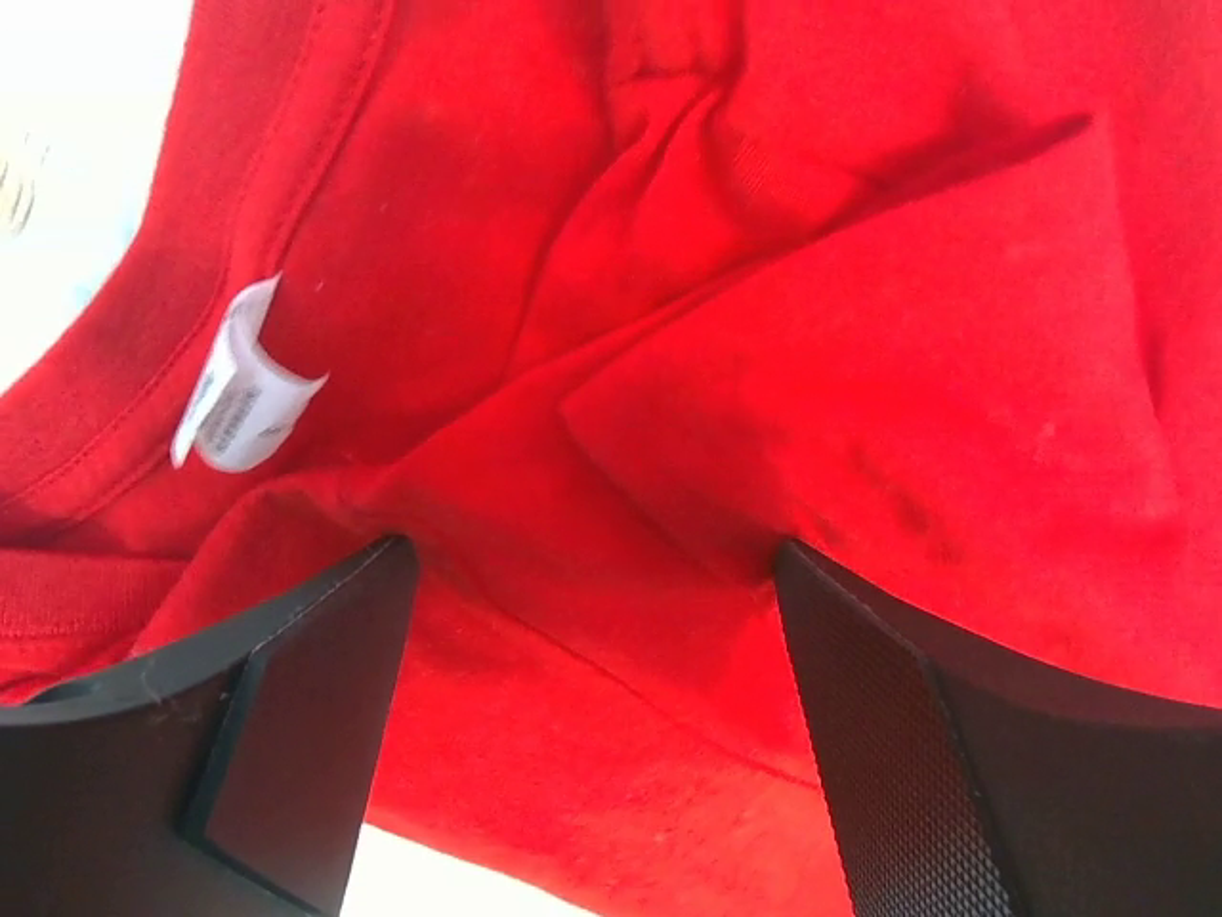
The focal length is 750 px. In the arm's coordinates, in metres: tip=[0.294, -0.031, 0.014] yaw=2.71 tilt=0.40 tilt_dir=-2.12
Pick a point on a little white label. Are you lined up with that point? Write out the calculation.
Little white label: pixel (249, 402)
Going straight down, the gripper lands at: (589, 556)
Offset right in the picture ≈ -0.057 m
Offset up in the picture ≈ 0.035 m
Picture right, in the arm's axes = (cos(yaw), sin(yaw)) = (cos(2.71), sin(2.71)) = (-0.908, 0.418)
Picture up, in the arm's axes = (-sin(yaw), cos(yaw)) = (-0.418, -0.908)
Move = offset right × picture right + offset up × picture up = -0.057 × (-0.908, 0.418) + 0.035 × (-0.418, -0.908) = (0.037, -0.056) m
Goal = tip + move = (0.294, -0.031) + (0.037, -0.056) = (0.331, -0.087) m
Length of the move = √(0.037² + (-0.056)²) = 0.067 m
Lined up (within 0.02 m)? 0.067 ≥ 0.02, so no
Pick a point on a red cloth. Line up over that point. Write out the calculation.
Red cloth: pixel (663, 287)
Going straight down, the gripper lands at: (589, 556)
Offset right in the picture ≈ 0.013 m
Offset up in the picture ≈ 0.053 m
Picture right, in the arm's axes = (cos(yaw), sin(yaw)) = (cos(2.71), sin(2.71)) = (-0.908, 0.418)
Picture up, in the arm's axes = (-sin(yaw), cos(yaw)) = (-0.418, -0.908)
Move = offset right × picture right + offset up × picture up = 0.013 × (-0.908, 0.418) + 0.053 × (-0.418, -0.908) = (-0.034, -0.043) m
Goal = tip + move = (0.294, -0.031) + (-0.034, -0.043) = (0.260, -0.074) m
Length of the move = √((-0.034)² + (-0.043)²) = 0.055 m
Lined up already (within 0.02 m)? 0.055 ≥ 0.02, so no
